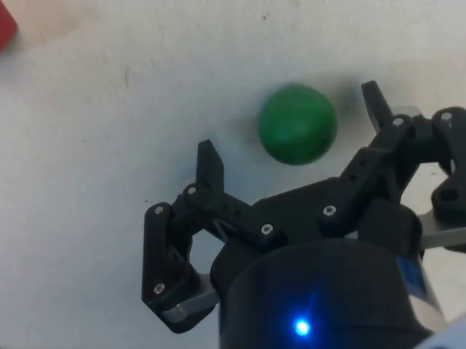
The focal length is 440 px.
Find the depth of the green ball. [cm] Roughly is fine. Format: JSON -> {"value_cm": 22}
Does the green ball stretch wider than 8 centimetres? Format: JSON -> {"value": false}
